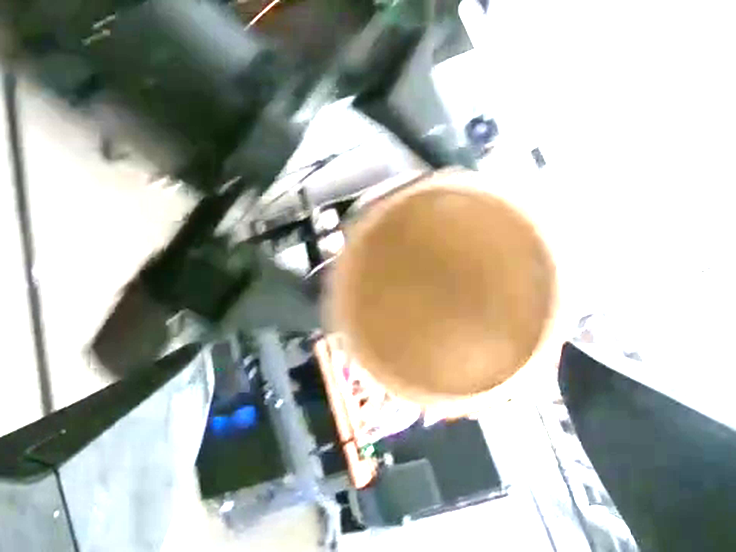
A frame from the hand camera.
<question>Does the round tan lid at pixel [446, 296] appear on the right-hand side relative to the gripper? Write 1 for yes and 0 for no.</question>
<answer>1</answer>
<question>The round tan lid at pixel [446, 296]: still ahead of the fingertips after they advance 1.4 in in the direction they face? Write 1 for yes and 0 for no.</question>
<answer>0</answer>
